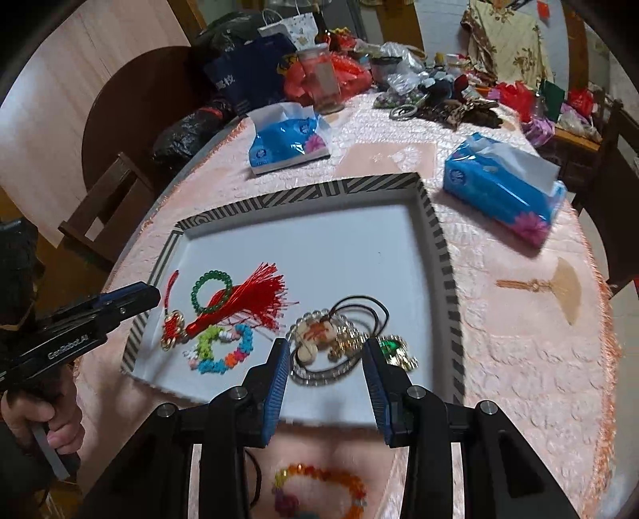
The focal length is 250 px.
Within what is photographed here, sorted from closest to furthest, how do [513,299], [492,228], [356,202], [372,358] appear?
[372,358], [513,299], [492,228], [356,202]

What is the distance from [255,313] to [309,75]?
1.823 ft

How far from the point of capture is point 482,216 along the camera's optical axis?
0.704ft

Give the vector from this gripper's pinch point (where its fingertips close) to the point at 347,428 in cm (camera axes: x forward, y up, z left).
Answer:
(2.6, -6.9, -1.8)

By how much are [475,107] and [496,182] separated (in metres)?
0.29

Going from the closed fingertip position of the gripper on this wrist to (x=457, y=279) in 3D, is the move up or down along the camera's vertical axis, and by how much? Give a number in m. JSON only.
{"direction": "up", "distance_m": 0.040}

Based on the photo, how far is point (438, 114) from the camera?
339mm

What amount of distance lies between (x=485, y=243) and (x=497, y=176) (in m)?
0.07

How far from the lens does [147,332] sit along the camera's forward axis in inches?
9.65

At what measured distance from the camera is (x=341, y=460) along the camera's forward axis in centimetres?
14.4

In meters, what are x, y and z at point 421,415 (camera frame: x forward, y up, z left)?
(0.064, -0.041, -0.031)

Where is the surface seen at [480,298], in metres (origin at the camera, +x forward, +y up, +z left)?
(0.176, -0.012, -0.134)

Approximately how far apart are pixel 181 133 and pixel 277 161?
24.10 inches

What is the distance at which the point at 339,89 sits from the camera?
44.1 centimetres

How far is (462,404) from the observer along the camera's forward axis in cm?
11.2

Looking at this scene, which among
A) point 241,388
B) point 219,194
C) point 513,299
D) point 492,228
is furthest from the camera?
point 219,194

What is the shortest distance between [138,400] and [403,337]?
0.30 meters

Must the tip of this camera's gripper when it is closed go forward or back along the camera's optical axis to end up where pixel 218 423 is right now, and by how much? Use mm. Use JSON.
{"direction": "back", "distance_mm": 68}

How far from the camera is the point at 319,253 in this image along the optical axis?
9.61 inches

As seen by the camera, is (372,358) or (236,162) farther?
(236,162)

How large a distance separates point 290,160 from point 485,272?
0.31 metres

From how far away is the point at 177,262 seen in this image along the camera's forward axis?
30.8 centimetres

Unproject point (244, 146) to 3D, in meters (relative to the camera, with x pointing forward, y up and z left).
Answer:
(0.479, 0.312, 0.176)

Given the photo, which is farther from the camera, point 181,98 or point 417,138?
point 181,98

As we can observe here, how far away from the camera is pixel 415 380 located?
15.9 cm

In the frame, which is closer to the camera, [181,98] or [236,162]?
[236,162]

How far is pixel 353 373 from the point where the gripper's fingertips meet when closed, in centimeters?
6.0
